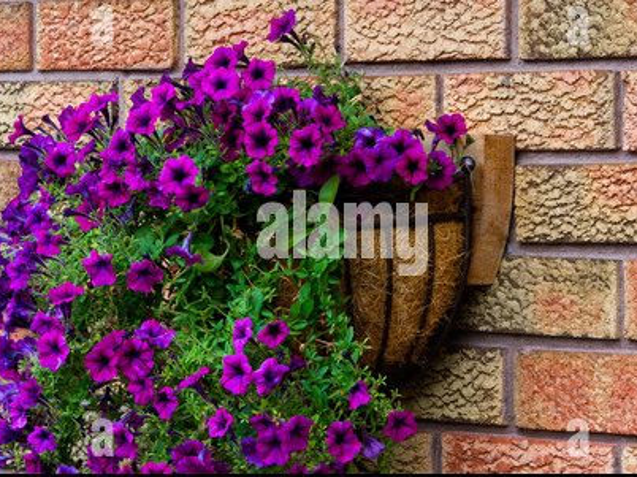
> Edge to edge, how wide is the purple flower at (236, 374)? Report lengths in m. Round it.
0.04 m
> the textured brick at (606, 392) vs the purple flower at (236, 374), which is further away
The textured brick
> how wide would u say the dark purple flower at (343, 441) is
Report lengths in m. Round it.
0.04 m
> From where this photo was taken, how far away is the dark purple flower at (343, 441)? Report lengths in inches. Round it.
56 in
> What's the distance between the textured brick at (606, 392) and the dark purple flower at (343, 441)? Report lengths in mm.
393 mm
